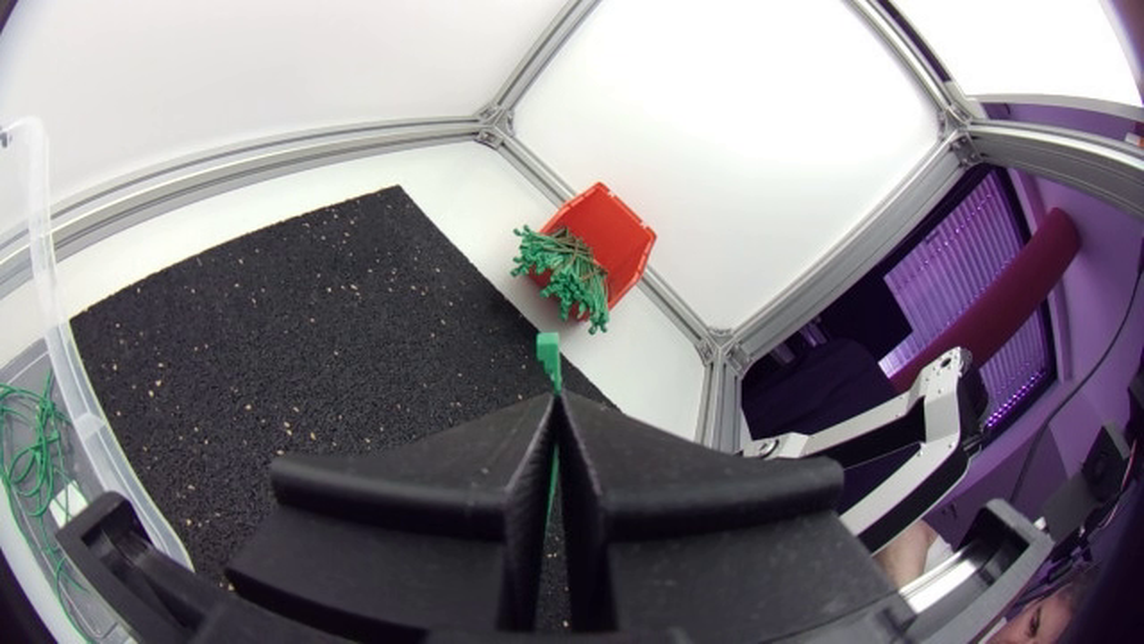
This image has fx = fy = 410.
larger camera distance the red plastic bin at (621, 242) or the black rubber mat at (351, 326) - the red plastic bin
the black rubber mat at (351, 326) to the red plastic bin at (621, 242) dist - 49.2 cm
